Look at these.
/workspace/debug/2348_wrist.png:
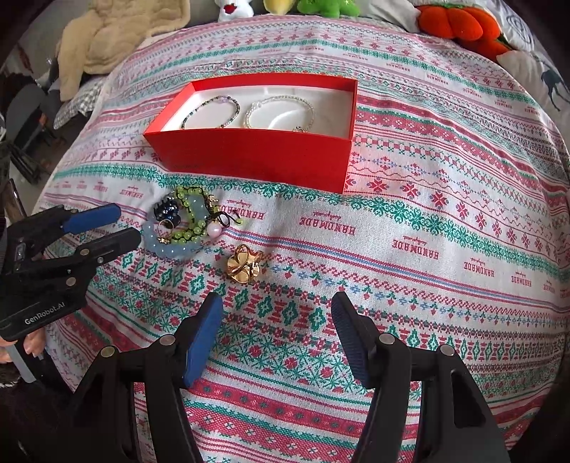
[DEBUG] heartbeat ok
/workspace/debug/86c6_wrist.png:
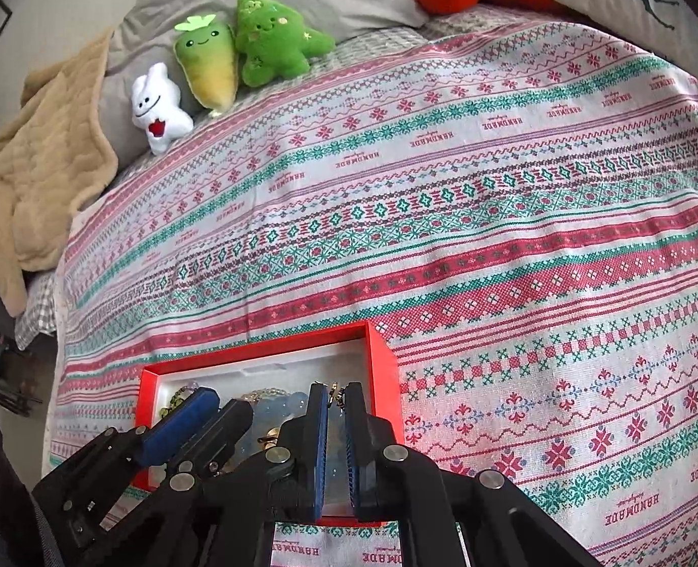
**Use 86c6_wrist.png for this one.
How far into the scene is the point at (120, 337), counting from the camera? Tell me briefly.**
About 12 inches.

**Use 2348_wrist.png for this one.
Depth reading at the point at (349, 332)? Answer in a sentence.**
It's 3 inches away.

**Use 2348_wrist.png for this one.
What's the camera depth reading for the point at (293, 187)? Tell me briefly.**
Around 7 inches.

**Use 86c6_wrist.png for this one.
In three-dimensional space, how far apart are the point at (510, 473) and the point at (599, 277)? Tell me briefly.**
~5 inches

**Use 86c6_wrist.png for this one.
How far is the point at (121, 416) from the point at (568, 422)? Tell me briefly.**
About 14 inches, straight-line.

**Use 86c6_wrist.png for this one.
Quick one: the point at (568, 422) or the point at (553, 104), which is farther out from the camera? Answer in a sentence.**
The point at (553, 104) is more distant.

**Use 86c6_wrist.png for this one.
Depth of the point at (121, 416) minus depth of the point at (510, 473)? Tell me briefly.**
About 4 inches.

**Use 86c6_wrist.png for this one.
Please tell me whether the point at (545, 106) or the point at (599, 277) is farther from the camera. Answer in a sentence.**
I'd go with the point at (545, 106).

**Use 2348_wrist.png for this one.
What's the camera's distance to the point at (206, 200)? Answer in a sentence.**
I'd estimate 7 inches.

